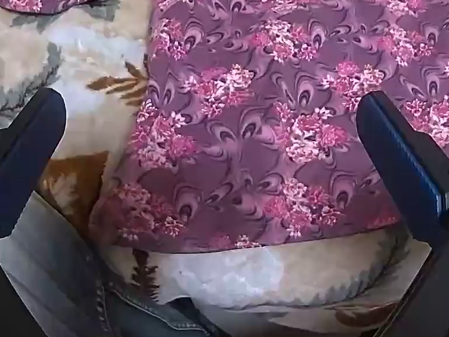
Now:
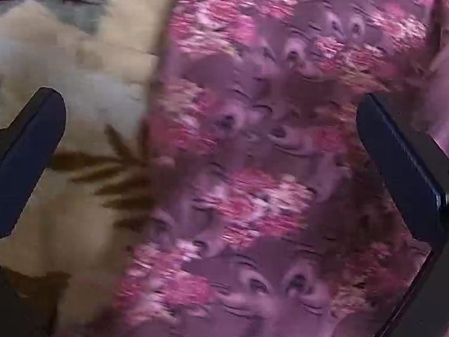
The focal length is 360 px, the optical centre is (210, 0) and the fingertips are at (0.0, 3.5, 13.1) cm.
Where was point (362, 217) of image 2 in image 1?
[302, 92]
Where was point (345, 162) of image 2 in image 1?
[273, 51]
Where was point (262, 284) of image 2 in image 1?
[228, 133]
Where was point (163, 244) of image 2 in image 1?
[160, 113]
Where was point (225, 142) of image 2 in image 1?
[191, 50]
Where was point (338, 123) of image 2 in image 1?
[264, 29]
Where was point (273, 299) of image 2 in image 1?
[236, 141]
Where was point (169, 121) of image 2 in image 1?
[156, 49]
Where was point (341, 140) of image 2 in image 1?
[267, 38]
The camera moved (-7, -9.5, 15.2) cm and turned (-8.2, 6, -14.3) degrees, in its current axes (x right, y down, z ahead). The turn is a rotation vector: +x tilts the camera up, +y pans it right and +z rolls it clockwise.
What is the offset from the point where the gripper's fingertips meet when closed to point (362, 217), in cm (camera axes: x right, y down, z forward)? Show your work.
In image 1: (302, 92)
Lens distortion: too large to triangulate
Estimated depth ≈ 17.9 cm
Right of the camera ≈ 9.4 cm
Down from the camera ≈ 13.5 cm
Offset = (right, down, depth) − fingertips = (9.4, 13.5, 17.9) − (0.0, 3.5, 13.1) = (9.4, 10.0, 4.8) cm
Between the fingers? no
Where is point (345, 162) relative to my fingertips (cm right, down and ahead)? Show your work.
In image 1: (273, 51)
Lens distortion: too large to triangulate
Estimated depth ≈ 20.1 cm
Right of the camera ≈ 8.6 cm
Down from the camera ≈ 10.4 cm
Offset = (right, down, depth) − fingertips = (8.6, 10.4, 20.1) − (0.0, 3.5, 13.1) = (8.6, 6.9, 7.0) cm
Between the fingers? no
